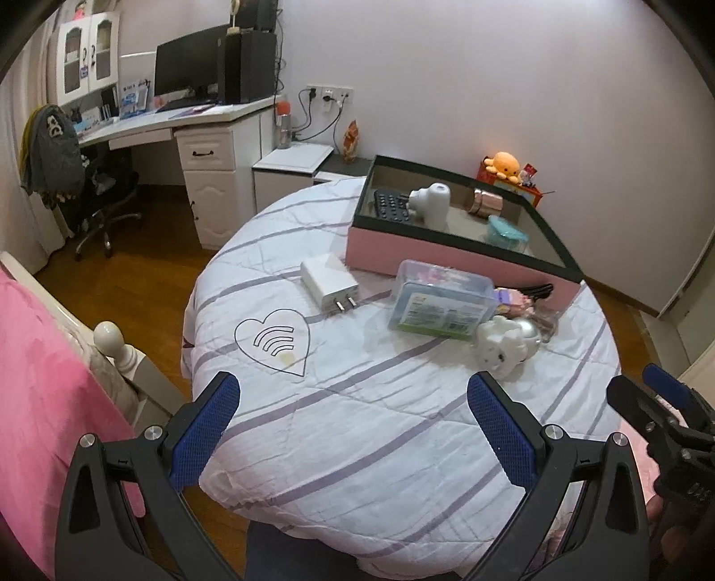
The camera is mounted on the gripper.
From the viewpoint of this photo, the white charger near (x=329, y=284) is 25.1cm away.
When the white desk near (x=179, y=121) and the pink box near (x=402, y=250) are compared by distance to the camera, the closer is the pink box.
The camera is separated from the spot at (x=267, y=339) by 22.2cm.
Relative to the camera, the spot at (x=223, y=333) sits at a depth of 22.0cm.
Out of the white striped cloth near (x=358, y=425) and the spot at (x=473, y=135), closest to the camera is the white striped cloth near (x=358, y=425).
